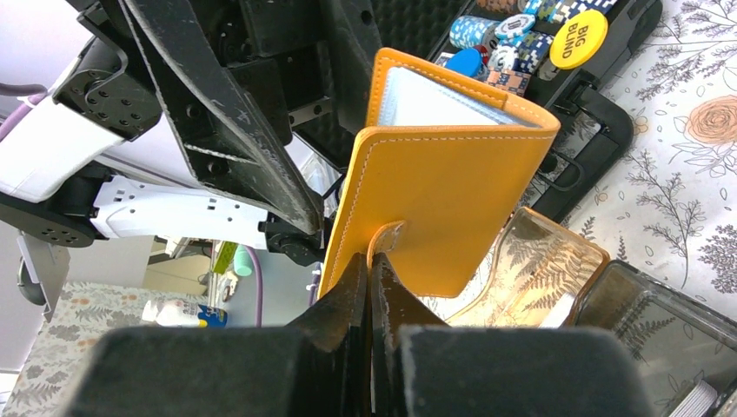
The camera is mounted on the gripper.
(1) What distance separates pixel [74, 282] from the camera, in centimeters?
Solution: Somewhere near 205.4 centimeters.
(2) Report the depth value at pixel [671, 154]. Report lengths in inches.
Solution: Approximately 11.5 inches.
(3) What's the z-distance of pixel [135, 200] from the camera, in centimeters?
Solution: Roughly 43.4 centimeters.
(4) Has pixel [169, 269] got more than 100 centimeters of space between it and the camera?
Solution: Yes
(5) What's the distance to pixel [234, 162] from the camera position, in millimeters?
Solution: I'd say 182 millimeters.
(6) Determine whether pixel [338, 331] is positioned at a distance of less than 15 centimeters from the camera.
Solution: Yes
